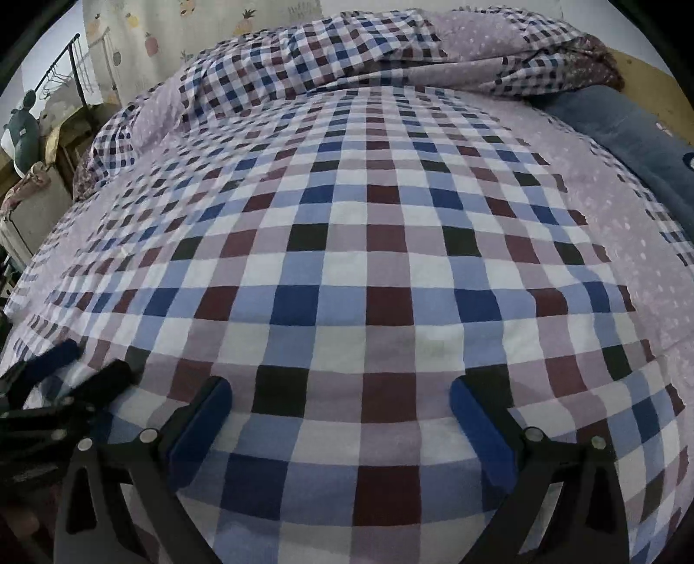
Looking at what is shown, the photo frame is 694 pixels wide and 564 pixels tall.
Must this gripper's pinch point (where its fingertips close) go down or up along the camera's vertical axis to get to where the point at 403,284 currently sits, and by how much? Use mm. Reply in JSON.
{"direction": "up", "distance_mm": 46}

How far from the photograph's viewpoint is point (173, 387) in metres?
0.11

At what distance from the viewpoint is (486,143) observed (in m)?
0.24

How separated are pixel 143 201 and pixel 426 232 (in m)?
0.38

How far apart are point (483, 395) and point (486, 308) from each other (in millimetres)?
60

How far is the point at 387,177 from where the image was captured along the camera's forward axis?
19.8 centimetres

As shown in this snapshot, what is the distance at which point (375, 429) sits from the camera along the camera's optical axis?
0.10m

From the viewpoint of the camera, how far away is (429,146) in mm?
234

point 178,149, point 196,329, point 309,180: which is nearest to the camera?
point 196,329

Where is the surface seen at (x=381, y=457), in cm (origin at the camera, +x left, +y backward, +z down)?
(-1.5, -8.7, 5.8)

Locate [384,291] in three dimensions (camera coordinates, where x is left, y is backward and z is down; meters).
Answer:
(-0.022, -0.139, -0.005)

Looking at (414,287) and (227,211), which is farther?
(227,211)

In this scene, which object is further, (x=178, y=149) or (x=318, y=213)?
(x=178, y=149)

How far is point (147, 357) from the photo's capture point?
0.13 m

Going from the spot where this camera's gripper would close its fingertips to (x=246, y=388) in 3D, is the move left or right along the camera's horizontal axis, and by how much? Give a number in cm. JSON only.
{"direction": "left", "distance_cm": 4.6}

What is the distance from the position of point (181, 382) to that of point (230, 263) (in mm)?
81

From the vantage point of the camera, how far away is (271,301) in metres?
0.14

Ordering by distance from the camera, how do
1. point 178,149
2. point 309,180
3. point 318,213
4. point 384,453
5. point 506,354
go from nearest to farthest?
point 384,453
point 506,354
point 318,213
point 309,180
point 178,149

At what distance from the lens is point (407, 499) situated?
0.07 m

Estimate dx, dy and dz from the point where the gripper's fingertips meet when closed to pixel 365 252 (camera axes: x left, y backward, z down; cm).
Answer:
(-1.2, -2.5, -6.5)

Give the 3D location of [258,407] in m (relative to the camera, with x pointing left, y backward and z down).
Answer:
(0.037, -0.107, 0.046)

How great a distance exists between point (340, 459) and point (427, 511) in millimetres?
39

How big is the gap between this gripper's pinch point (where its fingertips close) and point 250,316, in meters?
0.06

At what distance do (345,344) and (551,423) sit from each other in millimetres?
105

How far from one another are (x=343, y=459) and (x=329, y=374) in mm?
39

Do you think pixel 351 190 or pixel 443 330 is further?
pixel 351 190

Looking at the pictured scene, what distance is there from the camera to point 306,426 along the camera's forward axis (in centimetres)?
10.1
